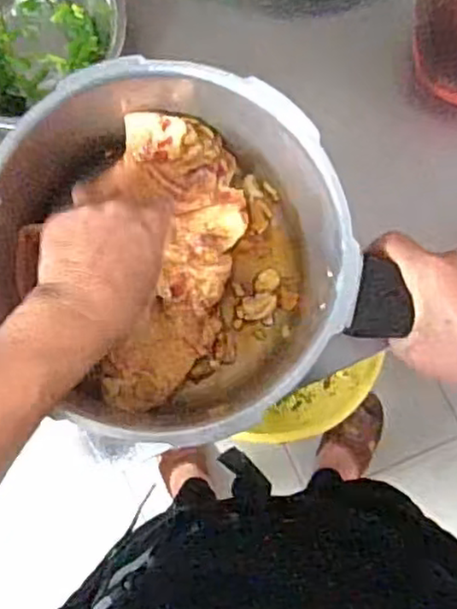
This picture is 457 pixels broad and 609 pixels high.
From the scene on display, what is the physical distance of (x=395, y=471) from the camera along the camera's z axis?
4.628 ft

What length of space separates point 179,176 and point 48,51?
198 mm

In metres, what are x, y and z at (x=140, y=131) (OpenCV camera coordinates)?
(-0.066, -0.125, 0.489)

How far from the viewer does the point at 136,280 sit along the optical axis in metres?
0.406

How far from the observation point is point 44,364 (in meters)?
0.353

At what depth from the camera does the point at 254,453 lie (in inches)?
52.41

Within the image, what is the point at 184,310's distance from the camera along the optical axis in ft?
1.731

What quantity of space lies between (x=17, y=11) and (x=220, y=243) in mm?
286

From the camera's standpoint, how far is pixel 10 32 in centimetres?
58.9

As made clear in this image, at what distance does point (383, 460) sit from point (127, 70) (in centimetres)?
115.6

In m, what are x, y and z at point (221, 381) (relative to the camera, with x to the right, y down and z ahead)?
(-0.008, 0.062, 0.552)

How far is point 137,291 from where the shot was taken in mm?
408

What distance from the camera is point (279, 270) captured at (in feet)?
1.855

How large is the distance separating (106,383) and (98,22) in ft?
1.016

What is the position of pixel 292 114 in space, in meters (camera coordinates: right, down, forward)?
(0.037, -0.117, 0.432)

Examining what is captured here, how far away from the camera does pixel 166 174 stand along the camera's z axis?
503mm

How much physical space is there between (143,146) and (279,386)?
20.4 cm
